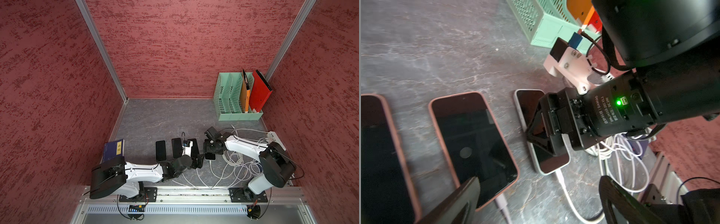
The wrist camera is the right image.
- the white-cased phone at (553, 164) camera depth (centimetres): 22.4
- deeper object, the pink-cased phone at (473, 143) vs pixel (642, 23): pink-cased phone at (473, 143)
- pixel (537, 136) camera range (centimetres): 20.1
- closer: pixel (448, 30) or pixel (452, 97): pixel (452, 97)
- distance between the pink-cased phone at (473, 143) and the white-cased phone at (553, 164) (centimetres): 13.3
